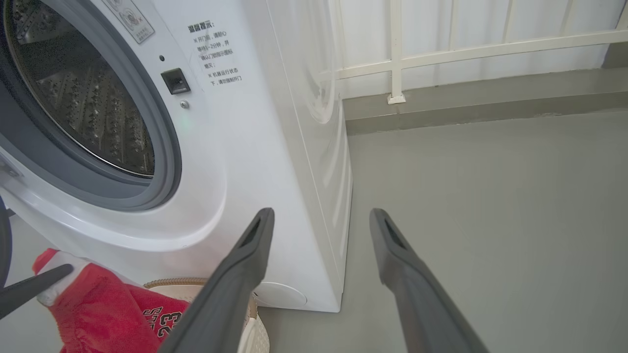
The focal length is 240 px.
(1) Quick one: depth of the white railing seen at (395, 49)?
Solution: Roughly 94.7 cm
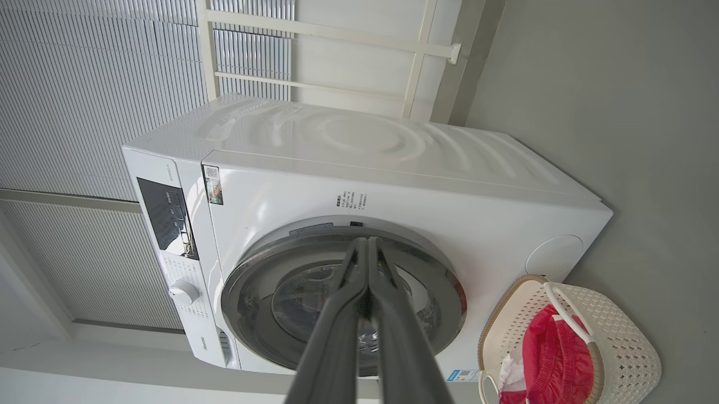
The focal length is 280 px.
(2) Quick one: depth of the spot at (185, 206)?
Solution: Roughly 43.5 cm
